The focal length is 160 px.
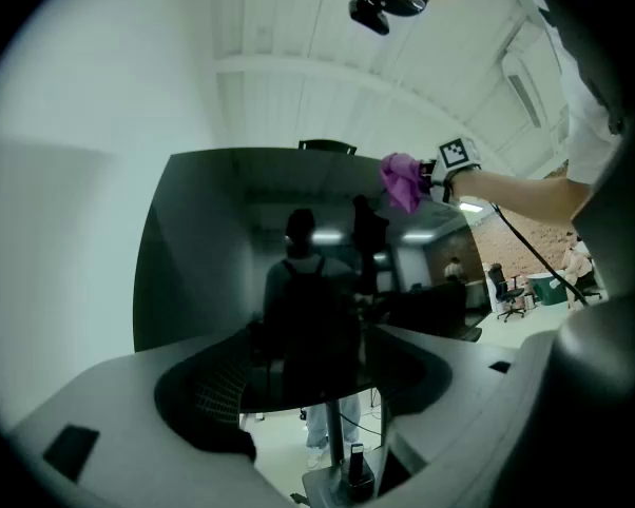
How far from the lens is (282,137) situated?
149.7cm

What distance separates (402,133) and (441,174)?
2023 mm

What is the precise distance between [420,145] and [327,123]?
135.6 cm

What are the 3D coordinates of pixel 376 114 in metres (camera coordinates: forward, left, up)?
(1.328, -0.648, 1.506)

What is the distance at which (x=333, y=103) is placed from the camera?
120.5 cm

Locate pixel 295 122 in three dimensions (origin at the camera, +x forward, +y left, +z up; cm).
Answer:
(135.7, 21.6, 136.8)

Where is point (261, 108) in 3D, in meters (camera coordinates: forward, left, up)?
(1.125, 0.525, 1.387)

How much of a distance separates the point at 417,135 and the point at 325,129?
47.70 inches

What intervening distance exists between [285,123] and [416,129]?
157.4 centimetres

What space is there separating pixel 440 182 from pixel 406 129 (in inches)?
78.96

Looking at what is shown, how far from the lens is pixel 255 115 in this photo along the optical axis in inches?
46.62

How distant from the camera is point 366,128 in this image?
1.499 m

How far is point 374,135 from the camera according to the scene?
1.593 metres

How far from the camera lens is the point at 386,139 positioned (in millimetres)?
1652

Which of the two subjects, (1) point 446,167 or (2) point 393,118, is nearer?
(1) point 446,167

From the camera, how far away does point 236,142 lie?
1.419 meters

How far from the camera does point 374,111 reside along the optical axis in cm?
129.0

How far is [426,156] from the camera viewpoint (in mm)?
1915

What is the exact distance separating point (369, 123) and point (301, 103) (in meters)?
0.795

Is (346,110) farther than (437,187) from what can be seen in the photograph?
Yes

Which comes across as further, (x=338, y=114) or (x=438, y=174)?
(x=338, y=114)
